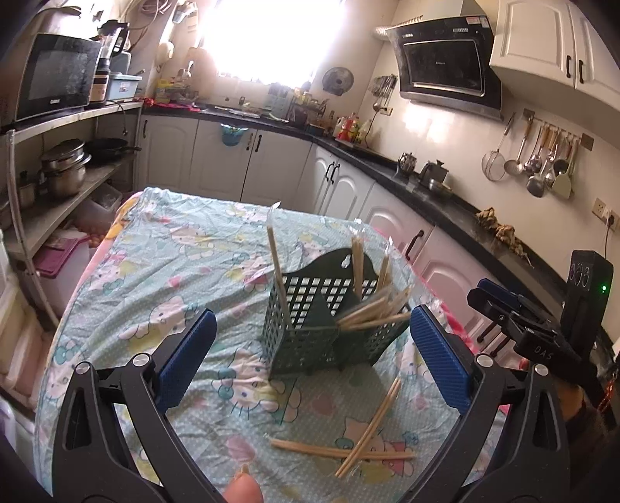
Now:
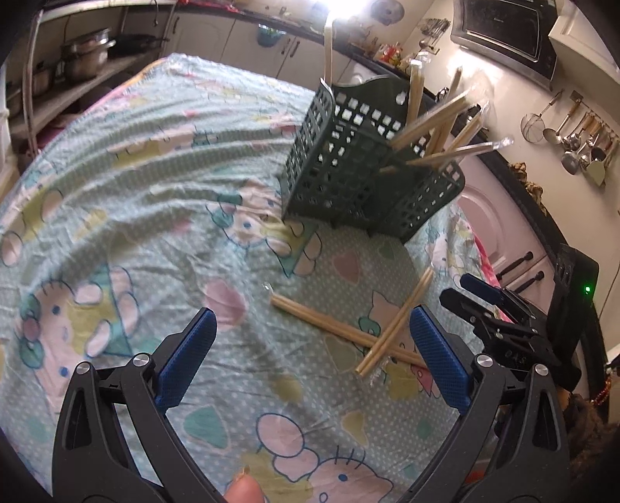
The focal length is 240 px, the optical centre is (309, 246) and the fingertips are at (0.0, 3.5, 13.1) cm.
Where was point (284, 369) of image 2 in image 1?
[287, 482]
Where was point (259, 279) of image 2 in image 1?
[260, 431]
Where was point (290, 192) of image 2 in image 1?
[271, 360]
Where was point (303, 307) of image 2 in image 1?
[294, 443]
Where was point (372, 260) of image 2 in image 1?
[343, 393]
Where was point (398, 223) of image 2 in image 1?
[364, 352]
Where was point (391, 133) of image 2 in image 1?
[344, 289]
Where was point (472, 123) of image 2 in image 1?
[401, 295]
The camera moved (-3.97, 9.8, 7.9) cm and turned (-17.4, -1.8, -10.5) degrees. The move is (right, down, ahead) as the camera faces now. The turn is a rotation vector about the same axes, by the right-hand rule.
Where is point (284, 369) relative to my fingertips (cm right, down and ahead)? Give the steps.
Same point in image 1: (287, 482)
Lens distortion: too large to triangulate
Depth ≈ 14.3 cm
Right of the camera ≈ -1.6 cm
Down from the camera ≈ 8.1 cm
Offset = (right, down, depth) - fingertips = (-1.6, 8.1, 14.3) - (0.0, 3.5, 13.1) = (-1.6, 4.6, 1.2) cm
Is that point where the fingertips would close? no
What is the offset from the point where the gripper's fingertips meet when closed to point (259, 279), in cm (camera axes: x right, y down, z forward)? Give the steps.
Same point in image 1: (260, 431)
Lens distortion: too large to triangulate
Depth ≈ 17.6 cm
Right of the camera = (x - centre x) × depth / focal length = (259 - 309) × 17.6 / 240 = -3.7 cm
Down from the camera = (y - centre y) × depth / focal length = (279 - 246) × 17.6 / 240 = 2.4 cm
Offset = (right, down, depth) - fingertips = (-3.7, 2.4, 17.6) - (0.0, 3.5, 13.1) = (-3.7, -1.1, 4.5) cm
Is that point where the fingertips would close? no
